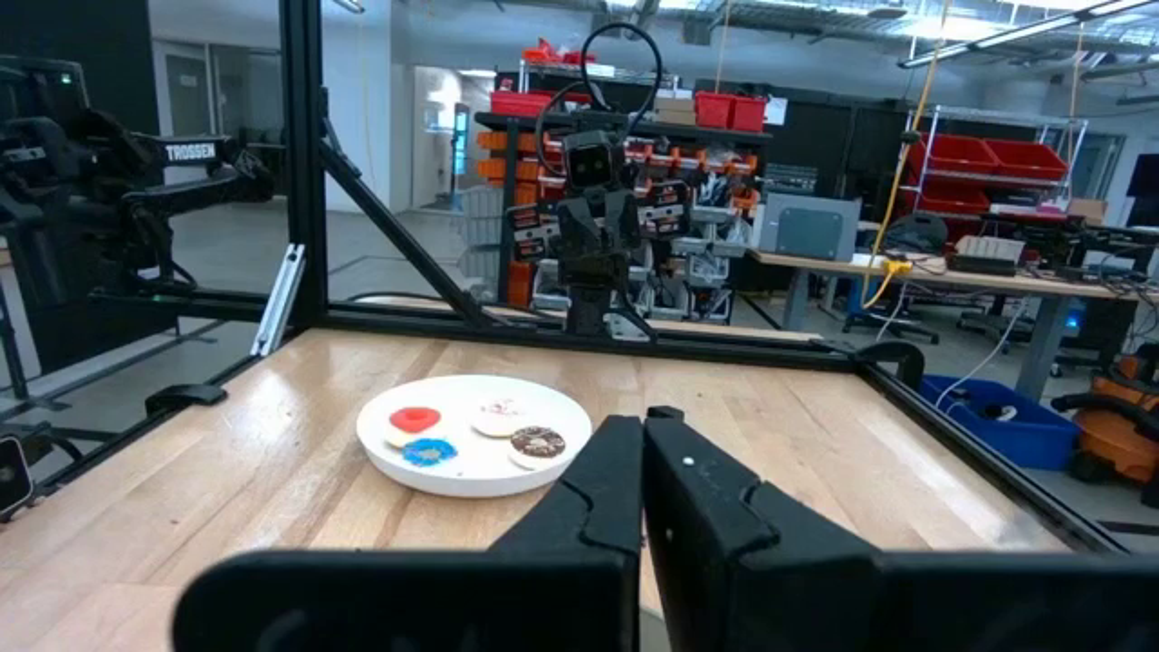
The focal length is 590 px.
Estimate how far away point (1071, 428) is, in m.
2.150
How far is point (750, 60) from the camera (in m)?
4.422
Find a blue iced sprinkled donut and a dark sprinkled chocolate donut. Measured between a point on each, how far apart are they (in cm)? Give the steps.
Blue iced sprinkled donut: at (428, 451), depth ≈ 44.7 cm
Dark sprinkled chocolate donut: at (536, 441), depth ≈ 48.0 cm
Difference across the image ≈ 8.0 cm
Depth difference = 48.0 - 44.7 = 3.3 cm
Straight-line distance = √(difference across the image² + depth difference²) = √(8.0² + 3.3²) = 8.7 cm
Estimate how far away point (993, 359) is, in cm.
328.1
